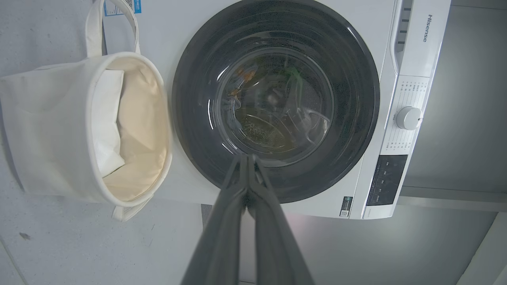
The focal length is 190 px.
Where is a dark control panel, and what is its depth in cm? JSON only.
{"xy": [385, 180], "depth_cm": 52.2}
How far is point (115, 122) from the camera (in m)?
0.50
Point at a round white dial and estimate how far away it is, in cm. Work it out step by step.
Location: (408, 118)
Opposite edges: (404, 129), (410, 106)
Size in the image = √((410 − 404)² + (129 − 106)²) = 24 px
Real size ≈ 5.6 cm
Distance = focal length × real size / size in the image = 190 × 5.6 / 24 = 44.3 cm
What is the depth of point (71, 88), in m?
0.29
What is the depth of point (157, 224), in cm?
86.3
